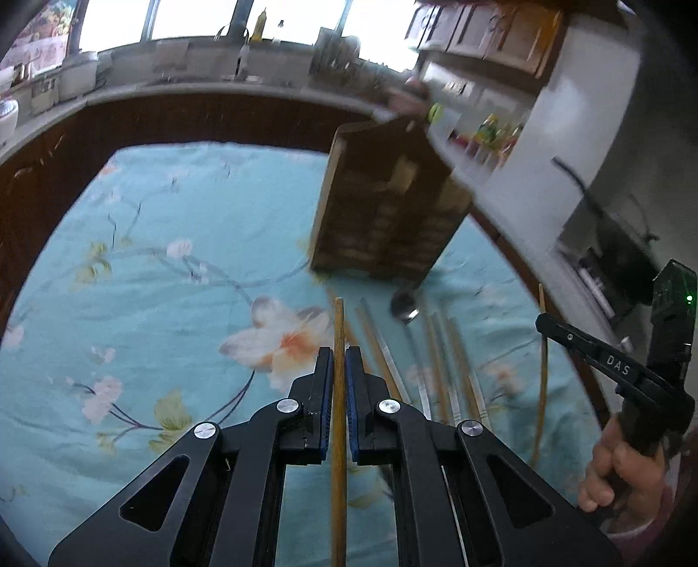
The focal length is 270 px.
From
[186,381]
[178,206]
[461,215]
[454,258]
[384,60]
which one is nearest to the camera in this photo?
[186,381]

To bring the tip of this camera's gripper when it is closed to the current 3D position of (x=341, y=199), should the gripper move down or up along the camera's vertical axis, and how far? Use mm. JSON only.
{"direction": "up", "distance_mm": 112}

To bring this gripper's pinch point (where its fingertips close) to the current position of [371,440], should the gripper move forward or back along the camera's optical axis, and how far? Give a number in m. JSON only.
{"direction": "back", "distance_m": 0.064}

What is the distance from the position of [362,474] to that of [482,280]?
0.338 meters

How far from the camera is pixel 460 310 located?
31.6 centimetres

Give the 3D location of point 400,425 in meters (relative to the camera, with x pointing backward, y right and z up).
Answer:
(-0.068, 0.018, -0.039)

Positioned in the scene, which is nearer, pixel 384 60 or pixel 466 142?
pixel 466 142

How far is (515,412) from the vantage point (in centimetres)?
22.8

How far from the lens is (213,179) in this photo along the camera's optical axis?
0.368m

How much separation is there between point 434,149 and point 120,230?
1.249 ft

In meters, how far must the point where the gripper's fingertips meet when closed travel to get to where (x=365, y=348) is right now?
0.117

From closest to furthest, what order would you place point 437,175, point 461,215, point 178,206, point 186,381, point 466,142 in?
1. point 186,381
2. point 461,215
3. point 437,175
4. point 178,206
5. point 466,142

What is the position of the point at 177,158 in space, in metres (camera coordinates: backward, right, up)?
(-0.389, -0.289, 0.233)

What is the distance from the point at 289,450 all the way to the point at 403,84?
1.844 meters

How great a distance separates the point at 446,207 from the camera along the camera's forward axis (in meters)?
0.243

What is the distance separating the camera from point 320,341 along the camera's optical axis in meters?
0.235

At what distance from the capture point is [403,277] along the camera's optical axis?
31.2cm

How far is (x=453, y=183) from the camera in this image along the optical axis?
260mm

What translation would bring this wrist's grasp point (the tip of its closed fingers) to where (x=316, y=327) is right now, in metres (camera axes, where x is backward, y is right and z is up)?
(-0.113, -0.017, -0.002)

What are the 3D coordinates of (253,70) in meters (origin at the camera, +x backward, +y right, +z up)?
(-1.149, -0.488, 1.268)

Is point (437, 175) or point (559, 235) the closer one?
point (437, 175)

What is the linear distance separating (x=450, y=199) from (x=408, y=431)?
0.260 m

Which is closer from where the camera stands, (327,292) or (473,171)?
(327,292)

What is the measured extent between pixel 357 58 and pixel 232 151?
124.0 cm

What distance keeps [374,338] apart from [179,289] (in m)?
0.192

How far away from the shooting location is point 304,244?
1.046 ft

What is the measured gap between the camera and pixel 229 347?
0.204 metres
